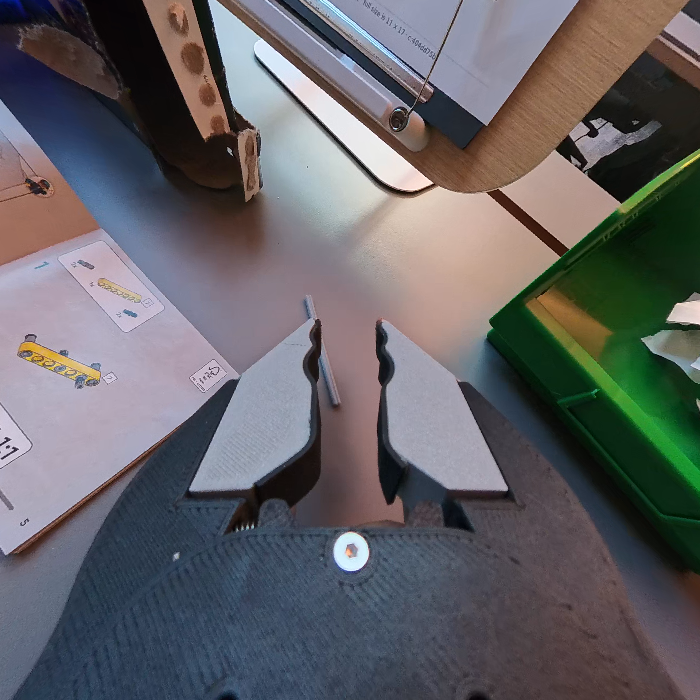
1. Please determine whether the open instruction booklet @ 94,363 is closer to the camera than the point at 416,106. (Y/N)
Y
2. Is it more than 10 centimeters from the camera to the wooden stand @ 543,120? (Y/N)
Y
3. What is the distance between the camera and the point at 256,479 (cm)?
6.5
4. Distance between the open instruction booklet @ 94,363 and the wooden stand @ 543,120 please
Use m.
0.260
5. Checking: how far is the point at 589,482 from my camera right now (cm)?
18.6
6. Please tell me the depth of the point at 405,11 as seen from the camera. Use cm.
16.3
